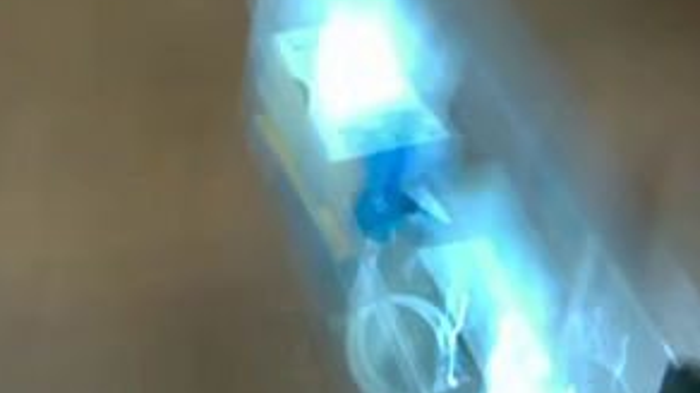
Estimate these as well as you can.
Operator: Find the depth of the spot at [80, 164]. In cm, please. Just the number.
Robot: 43.9
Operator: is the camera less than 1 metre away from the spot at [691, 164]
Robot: yes
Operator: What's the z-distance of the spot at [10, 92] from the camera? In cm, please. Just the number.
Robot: 45.2
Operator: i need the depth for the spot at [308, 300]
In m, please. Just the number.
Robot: 0.433
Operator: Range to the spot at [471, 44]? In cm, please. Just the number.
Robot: 57.8
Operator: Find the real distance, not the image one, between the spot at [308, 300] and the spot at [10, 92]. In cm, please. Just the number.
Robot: 21.8
